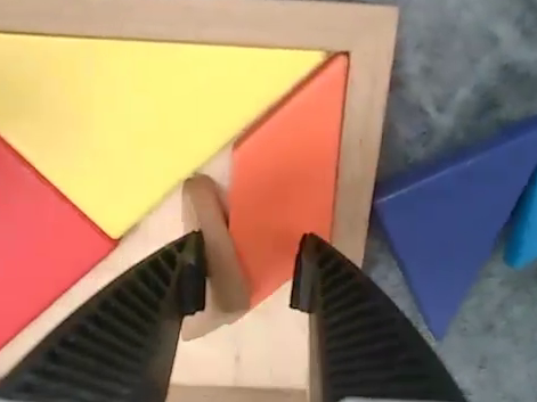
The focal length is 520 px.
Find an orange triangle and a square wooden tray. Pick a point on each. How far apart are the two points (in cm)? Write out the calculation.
Orange triangle: at (303, 167), depth ≈ 12.8 cm
Square wooden tray: at (132, 1), depth ≈ 11.6 cm
Gap across the image ≈ 5.5 cm
Depth gap = 12.8 − 11.6 = 1.2 cm
Total distance = √(gap across the image² + depth gap²) = √(5.5² + 1.2²) = 5.6 cm
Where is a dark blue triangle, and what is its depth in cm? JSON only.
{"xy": [447, 223], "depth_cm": 13.2}
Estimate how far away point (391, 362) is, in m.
0.09
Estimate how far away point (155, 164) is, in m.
0.13
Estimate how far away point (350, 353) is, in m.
0.09
